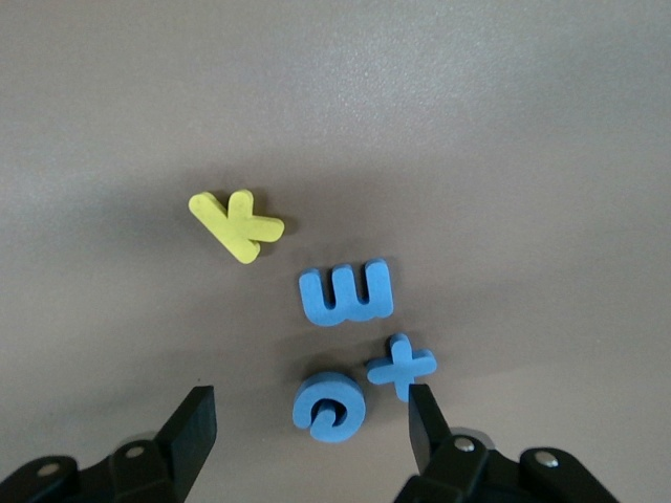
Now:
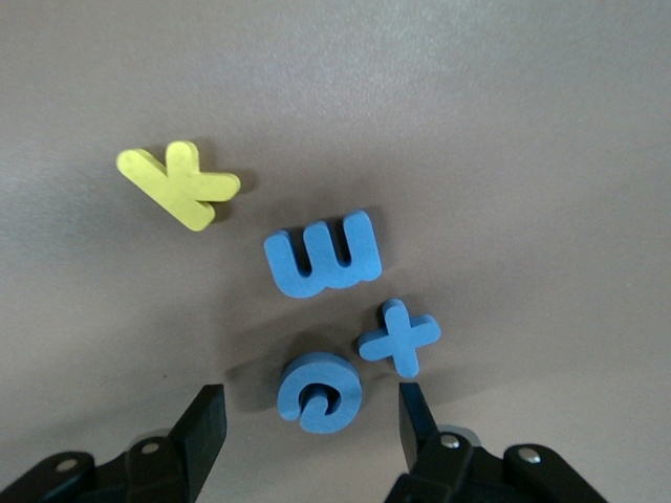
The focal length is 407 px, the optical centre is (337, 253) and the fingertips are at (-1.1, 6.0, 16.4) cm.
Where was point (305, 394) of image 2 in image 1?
[317, 407]
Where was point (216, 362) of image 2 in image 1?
[244, 371]
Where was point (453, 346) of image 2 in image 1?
[447, 377]
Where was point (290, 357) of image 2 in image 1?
[308, 375]
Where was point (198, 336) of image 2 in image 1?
[232, 349]
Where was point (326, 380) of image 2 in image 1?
[336, 397]
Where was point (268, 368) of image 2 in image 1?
[288, 382]
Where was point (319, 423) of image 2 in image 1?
[326, 433]
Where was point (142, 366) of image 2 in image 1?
[180, 368]
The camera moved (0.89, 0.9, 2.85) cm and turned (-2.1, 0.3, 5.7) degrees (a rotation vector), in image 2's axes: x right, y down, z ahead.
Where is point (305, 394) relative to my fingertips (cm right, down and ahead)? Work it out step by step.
Match in image 1: (317, 407)
Lens distortion: small
Without the rotation = (317, 407) rotated by (2.1, -0.3, -5.7) degrees = (330, 392)
Parallax in x = 330 − 305 = 25 px
Pixels from centre = 330 − 337 = -7 px
Depth = (focal length × move right − pixels from centre × move ahead) ÷ parallax = (407 × 0.89 − (-7) × 2.85) ÷ 25 = (362.23 − (-19.95)) ÷ 25 = 382.18 ÷ 25 = 15.3 cm
Right of the camera = (x − centre x) × depth ÷ focal length = (305 − 337) × 15.3 ÷ 407 = -1.2 cm
Down from the camera = (y − centre y) × depth ÷ focal length = (394 − 253) × 15.3 ÷ 407 = 5.3 cm
From the fingertips = (right, down, depth) − fingertips = (-1.2, 5.3, 15.3) − (-1.1, 6.0, 16.4) = (-0.1, -0.7, -1.1) cm
Between the fingers? yes
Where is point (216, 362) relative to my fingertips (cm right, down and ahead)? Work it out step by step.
Match in image 1: (244, 371)
Lens distortion: small
Without the rotation = (244, 371) rotated by (2.1, -0.3, -5.7) degrees = (254, 364)
Parallax in x = 254 − 216 = 38 px
Pixels from centre = 254 − 337 = -83 px
Depth = (focal length × move right − pixels from centre × move ahead) ÷ parallax = (407 × 0.89 − (-83) × 2.85) ÷ 38 = (362.23 − (-236.55)) ÷ 38 = 598.78 ÷ 38 = 15.8 cm
Right of the camera = (x − centre x) × depth ÷ focal length = (216 − 337) × 15.8 ÷ 407 = -4.7 cm
Down from the camera = (y − centre y) × depth ÷ focal length = (362 − 253) × 15.8 ÷ 407 = 4.2 cm
From the fingertips = (right, down, depth) − fingertips = (-4.7, 4.2, 15.8) − (-1.1, 6.0, 16.4) = (-3.6, -1.8, -0.6) cm
Between the fingers? no
